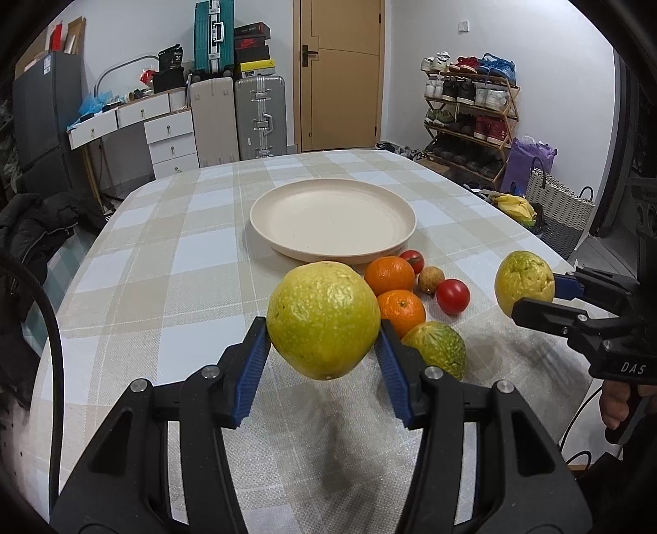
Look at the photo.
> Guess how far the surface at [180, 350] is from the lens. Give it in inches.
7.1
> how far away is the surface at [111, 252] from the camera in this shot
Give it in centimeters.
28.8
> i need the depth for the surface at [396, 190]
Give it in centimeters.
45.9
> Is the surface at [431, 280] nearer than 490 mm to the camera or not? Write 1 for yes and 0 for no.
1
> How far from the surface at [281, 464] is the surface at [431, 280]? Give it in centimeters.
20.3
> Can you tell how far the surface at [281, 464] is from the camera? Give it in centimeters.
11.7
